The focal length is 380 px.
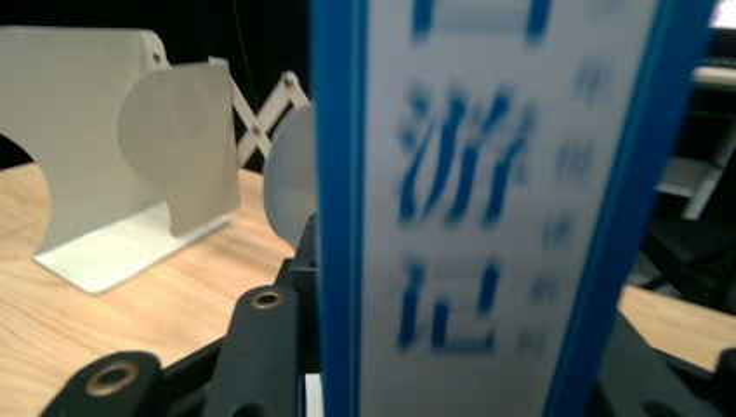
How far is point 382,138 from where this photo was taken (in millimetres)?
47

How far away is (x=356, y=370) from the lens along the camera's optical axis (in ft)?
0.202

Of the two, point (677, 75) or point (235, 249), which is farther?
point (235, 249)

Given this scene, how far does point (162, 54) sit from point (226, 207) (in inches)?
5.95

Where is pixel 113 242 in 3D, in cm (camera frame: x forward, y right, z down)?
(33.7, -22.8, 3.0)

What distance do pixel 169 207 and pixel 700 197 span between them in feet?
5.986

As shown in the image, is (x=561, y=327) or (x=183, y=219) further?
(x=183, y=219)

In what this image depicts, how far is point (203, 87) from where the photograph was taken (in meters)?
0.295

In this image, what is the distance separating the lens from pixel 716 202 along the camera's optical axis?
1423 mm

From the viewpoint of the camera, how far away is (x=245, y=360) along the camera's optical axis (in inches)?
2.55

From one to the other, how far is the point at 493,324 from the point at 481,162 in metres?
0.025

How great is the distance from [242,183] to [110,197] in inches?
5.61

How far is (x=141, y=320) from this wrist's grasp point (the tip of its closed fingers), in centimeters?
23.5

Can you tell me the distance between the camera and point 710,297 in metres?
0.730

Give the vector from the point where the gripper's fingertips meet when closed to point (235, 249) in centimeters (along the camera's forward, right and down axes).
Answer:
(23.0, -12.8, 2.8)

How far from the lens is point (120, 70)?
12.94 inches

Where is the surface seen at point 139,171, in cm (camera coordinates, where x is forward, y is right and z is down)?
(27.2, -16.4, -2.8)

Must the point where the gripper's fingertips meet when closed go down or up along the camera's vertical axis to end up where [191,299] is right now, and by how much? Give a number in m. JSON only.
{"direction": "down", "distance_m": 0.060}

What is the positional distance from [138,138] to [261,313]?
0.244 metres

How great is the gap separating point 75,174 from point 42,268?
81mm

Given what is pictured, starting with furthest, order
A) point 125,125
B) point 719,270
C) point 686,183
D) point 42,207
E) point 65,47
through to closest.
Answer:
1. point 686,183
2. point 719,270
3. point 42,207
4. point 65,47
5. point 125,125

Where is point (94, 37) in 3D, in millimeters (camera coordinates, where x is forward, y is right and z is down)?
(305, -222, -140)

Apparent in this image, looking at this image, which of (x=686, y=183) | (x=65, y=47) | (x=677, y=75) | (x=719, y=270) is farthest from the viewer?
(x=686, y=183)

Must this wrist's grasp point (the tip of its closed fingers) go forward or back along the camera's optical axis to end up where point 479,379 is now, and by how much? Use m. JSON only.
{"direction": "back", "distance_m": 0.052}

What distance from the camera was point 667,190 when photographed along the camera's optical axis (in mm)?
1489

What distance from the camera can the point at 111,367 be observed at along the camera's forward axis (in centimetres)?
6.4

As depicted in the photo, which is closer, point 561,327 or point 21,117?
point 561,327
